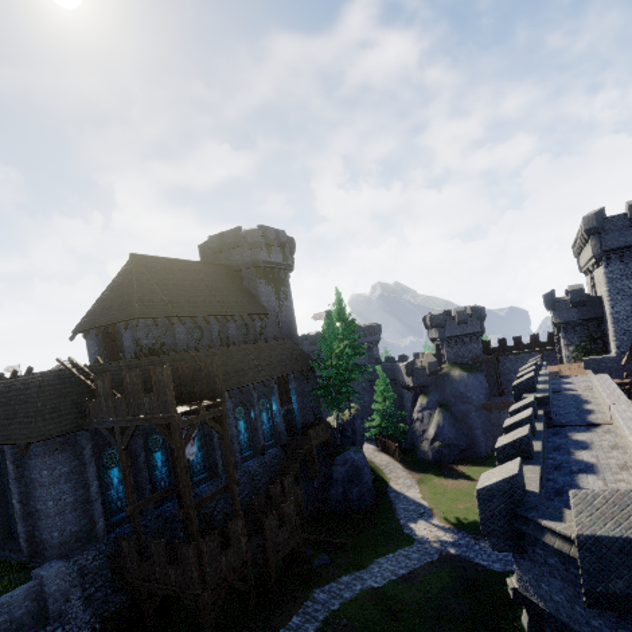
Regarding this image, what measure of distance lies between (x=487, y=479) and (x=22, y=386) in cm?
2336

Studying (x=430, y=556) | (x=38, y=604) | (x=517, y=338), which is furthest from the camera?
(x=517, y=338)

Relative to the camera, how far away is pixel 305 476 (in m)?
36.8

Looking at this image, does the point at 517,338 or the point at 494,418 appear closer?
the point at 494,418

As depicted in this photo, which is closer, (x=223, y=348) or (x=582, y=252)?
(x=223, y=348)

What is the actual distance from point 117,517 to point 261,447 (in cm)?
1258

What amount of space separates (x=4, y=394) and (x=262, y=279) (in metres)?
24.8

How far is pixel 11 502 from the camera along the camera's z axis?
21630mm

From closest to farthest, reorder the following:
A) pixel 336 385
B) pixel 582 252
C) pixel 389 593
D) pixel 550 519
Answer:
pixel 550 519 → pixel 389 593 → pixel 336 385 → pixel 582 252

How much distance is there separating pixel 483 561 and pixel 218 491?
19.0 m

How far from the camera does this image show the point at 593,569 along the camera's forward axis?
8.46 metres

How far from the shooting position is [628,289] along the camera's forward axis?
120 ft

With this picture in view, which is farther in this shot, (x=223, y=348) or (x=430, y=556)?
(x=223, y=348)

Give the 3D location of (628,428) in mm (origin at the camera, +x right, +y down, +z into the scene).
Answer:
(12647, 4563, 16509)

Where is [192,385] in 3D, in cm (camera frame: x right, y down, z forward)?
(-638, 369, 2260)

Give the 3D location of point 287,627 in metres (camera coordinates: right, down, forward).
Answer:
(-1.42, 15.53, 20.45)

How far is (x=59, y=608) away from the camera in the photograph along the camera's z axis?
19010 millimetres

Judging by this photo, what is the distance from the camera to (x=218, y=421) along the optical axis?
2167cm

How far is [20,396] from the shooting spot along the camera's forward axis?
22.9 metres

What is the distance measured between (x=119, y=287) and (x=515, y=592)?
31.3 metres

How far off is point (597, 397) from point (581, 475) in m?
14.3

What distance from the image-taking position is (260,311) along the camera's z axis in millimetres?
42285

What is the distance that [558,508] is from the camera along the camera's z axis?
10.9 meters
